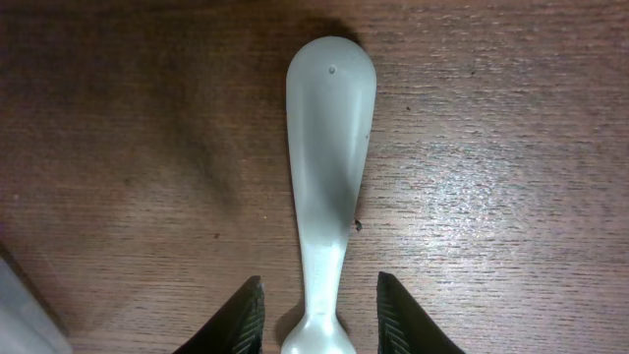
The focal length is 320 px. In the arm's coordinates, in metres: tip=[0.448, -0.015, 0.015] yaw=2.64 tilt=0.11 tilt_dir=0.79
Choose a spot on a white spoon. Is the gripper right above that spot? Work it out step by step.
White spoon: at (330, 79)
Going straight down, the gripper lands at: (312, 256)
Gap right in the image ≈ 0.004 m
Gap up in the image ≈ 0.059 m
Image right, in the arm's axes = (cos(yaw), sin(yaw)) = (cos(2.64), sin(2.64)) = (-0.877, 0.481)
Image up, in the arm's axes = (-sin(yaw), cos(yaw)) = (-0.481, -0.877)
Move = gap right × image right + gap up × image up = 0.004 × (-0.877, 0.481) + 0.059 × (-0.481, -0.877) = (-0.032, -0.050) m
Target = tip + move = (0.448, -0.015) + (-0.032, -0.050) = (0.416, -0.065) m
Distance to move = √((-0.032)² + (-0.050)²) = 0.059 m
Lined up (within 0.02 m)? 0.059 ≥ 0.02, so no
